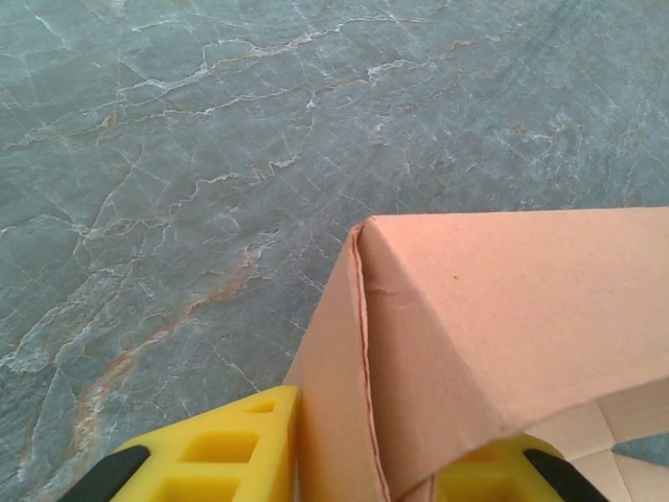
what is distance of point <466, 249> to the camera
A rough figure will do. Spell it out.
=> three inches
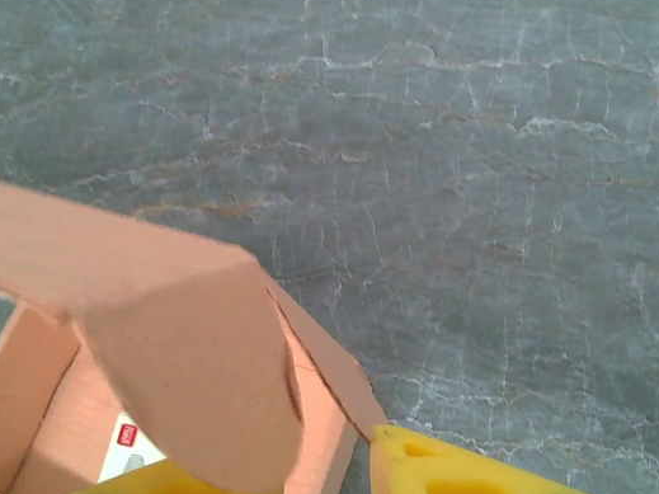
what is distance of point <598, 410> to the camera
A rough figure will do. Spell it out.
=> seven inches
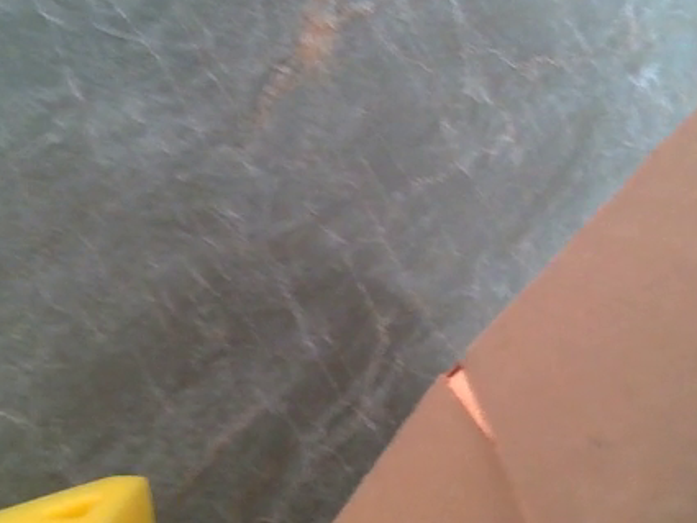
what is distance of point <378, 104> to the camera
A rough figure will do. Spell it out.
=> seven inches
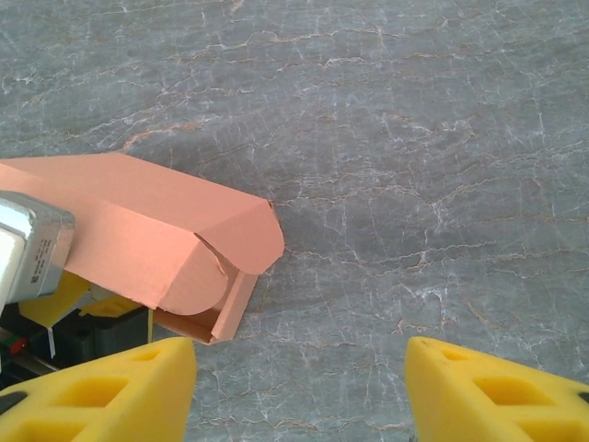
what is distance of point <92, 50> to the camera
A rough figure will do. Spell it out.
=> sixteen inches
